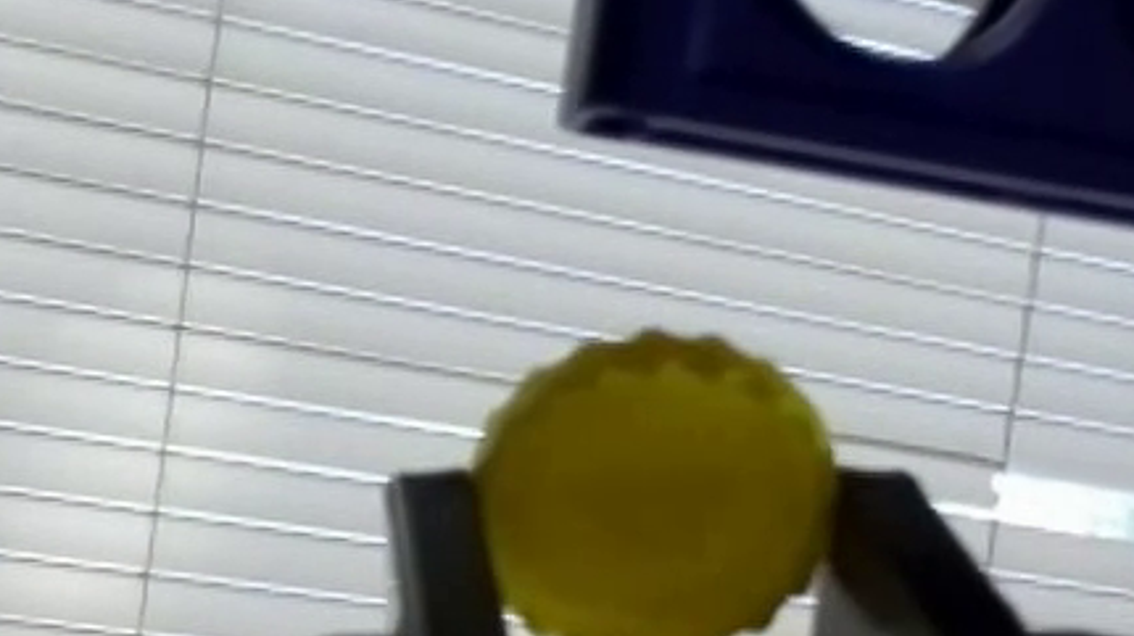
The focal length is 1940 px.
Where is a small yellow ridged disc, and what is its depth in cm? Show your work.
Position in the image: (650, 468)
Edges: (484, 530), (833, 460)
Apparent size = √((833 - 484)² + (530 - 460)²) = 356 px
Physical size ≈ 2.9 cm
Depth = focal length · physical size / apparent size = 1940 · 2.9 / 356 = 15.8 cm
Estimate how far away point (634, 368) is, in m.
0.154
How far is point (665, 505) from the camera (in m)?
0.152
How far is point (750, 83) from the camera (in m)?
0.167
